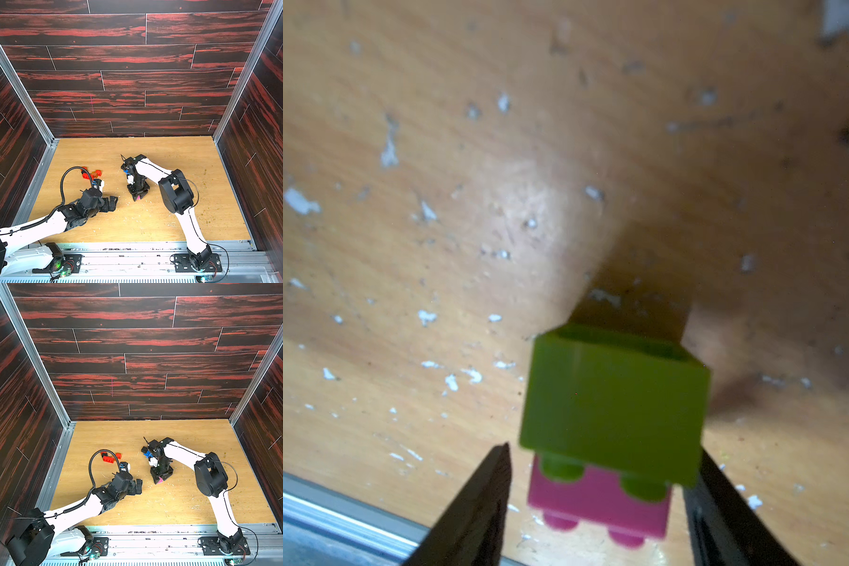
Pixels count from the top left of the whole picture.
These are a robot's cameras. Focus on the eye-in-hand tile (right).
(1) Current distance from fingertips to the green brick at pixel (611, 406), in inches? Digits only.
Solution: 1.6
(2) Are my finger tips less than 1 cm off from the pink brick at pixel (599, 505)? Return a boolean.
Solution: False
